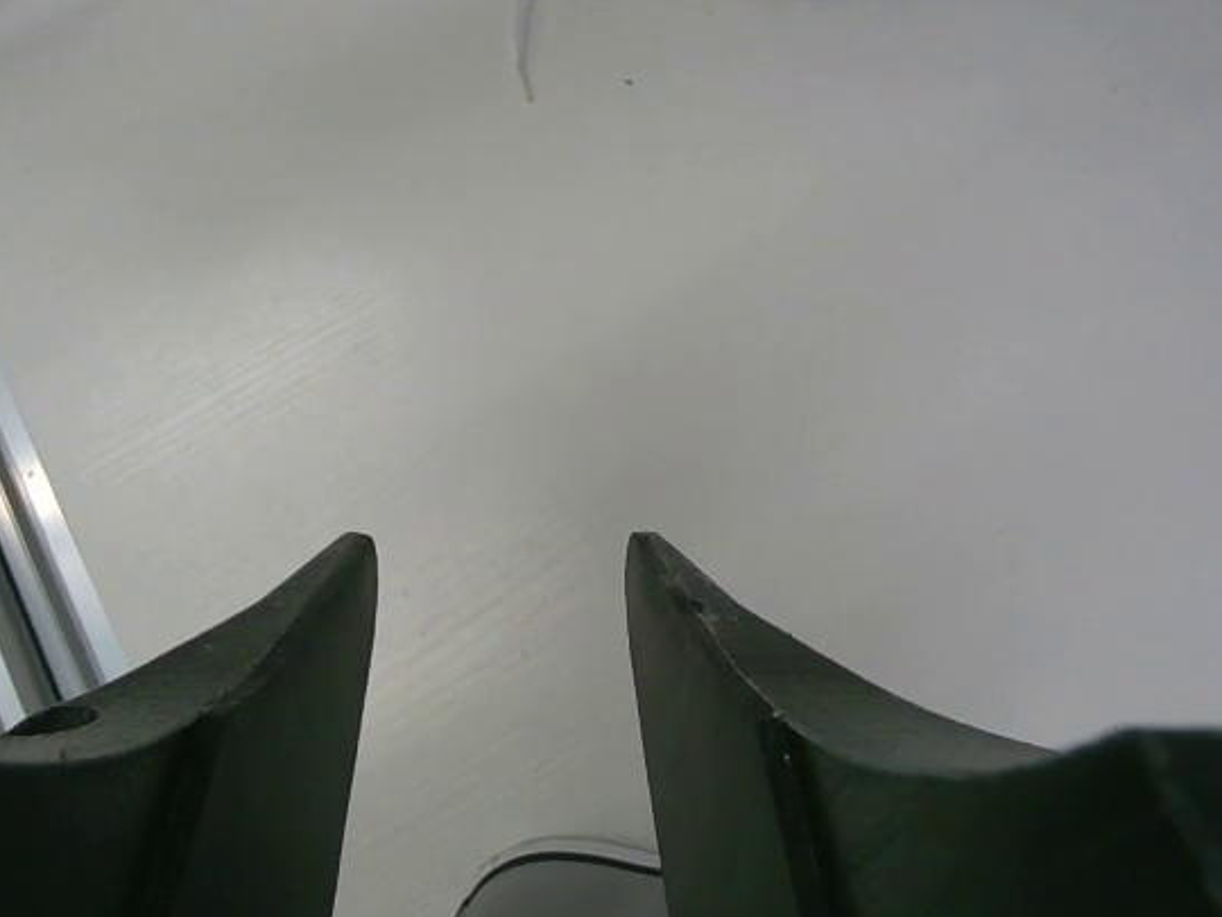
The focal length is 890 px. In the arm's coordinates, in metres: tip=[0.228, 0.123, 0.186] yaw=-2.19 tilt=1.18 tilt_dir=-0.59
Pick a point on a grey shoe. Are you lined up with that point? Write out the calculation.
Grey shoe: pixel (557, 906)
Going straight down, the gripper lands at: (541, 647)
Gap right in the image ≈ 0.006 m
Gap up in the image ≈ -0.079 m
Image right, in the arm's axes = (cos(yaw), sin(yaw)) = (cos(-2.19), sin(-2.19)) = (-0.580, -0.814)
Image up, in the arm's axes = (-sin(yaw), cos(yaw)) = (0.814, -0.580)
Move = gap right × image right + gap up × image up = 0.006 × (-0.580, -0.814) + (-0.079) × (0.814, -0.580) = (-0.068, 0.041) m
Target = tip + move = (0.228, 0.123) + (-0.068, 0.041) = (0.160, 0.164) m
Distance to move = √((-0.068)² + 0.041²) = 0.079 m
Lined up (within 0.02 m)? 0.079 ≥ 0.02, so no
